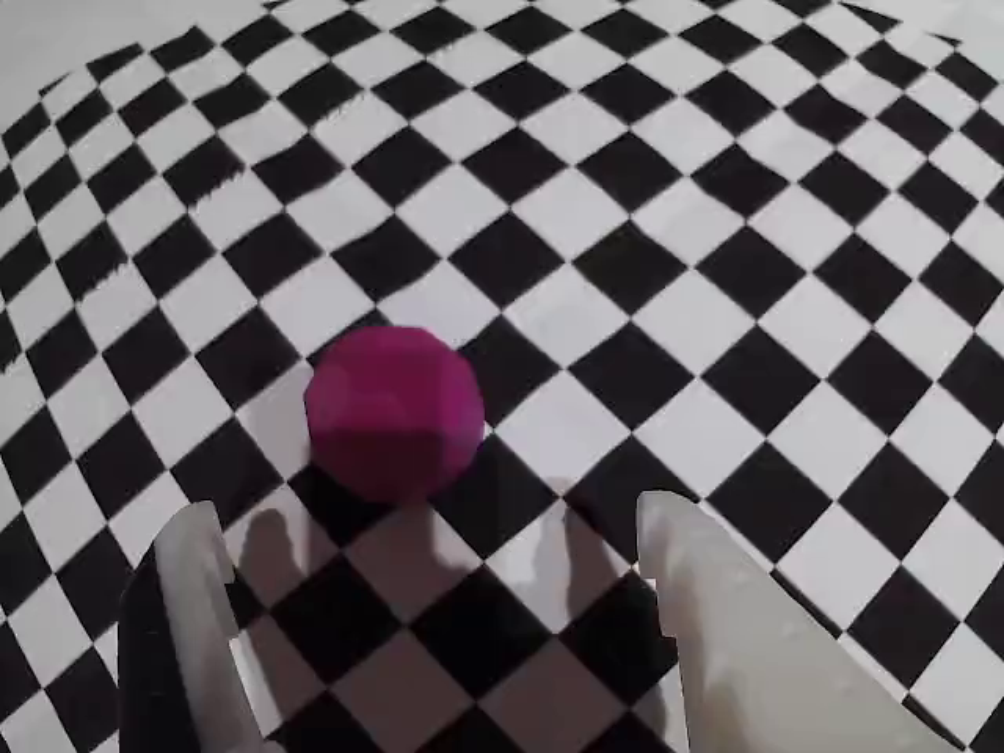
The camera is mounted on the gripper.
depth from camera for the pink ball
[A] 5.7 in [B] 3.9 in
A
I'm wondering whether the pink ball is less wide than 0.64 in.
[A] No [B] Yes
A
